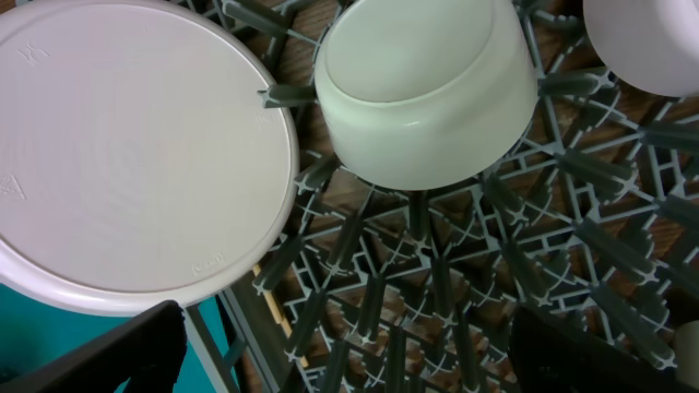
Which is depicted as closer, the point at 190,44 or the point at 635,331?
the point at 190,44

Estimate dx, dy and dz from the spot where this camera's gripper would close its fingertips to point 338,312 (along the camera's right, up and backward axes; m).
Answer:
(-0.007, -0.074, -0.234)

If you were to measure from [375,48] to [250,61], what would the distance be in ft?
0.299

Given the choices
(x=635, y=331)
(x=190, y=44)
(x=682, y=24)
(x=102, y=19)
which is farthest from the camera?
(x=635, y=331)

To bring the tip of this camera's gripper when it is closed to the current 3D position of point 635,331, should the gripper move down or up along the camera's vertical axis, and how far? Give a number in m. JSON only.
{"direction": "down", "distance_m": 0.053}

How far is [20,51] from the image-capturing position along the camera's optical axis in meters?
0.159

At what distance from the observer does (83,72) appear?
0.173m

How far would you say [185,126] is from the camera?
7.89 inches

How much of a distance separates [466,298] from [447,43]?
21.5 centimetres

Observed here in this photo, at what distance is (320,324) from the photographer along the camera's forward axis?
325mm

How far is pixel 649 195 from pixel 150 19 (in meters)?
0.345

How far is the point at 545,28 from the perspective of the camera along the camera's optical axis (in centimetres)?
24.1

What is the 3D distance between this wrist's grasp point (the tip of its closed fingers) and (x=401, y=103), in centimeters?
10.2

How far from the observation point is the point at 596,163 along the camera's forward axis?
212 millimetres

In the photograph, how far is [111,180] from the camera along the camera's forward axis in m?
0.179

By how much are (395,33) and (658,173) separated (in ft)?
0.720

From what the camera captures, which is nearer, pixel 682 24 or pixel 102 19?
pixel 682 24

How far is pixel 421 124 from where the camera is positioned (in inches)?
6.28

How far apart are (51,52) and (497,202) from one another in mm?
250

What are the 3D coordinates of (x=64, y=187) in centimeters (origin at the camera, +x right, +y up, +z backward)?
(-13.4, 0.4, -16.7)

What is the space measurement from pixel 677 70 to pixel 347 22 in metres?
0.167

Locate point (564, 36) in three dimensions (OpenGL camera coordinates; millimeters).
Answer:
(148, 108, -239)

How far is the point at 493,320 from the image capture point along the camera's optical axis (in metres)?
0.303

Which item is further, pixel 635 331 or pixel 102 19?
pixel 635 331

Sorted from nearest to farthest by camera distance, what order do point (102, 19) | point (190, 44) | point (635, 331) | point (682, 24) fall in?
point (682, 24)
point (102, 19)
point (190, 44)
point (635, 331)

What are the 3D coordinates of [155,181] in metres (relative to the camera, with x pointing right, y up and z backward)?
(-0.103, 0.007, -0.191)

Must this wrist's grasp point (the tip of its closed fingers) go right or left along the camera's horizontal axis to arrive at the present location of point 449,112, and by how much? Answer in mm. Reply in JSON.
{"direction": "right", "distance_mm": 45}
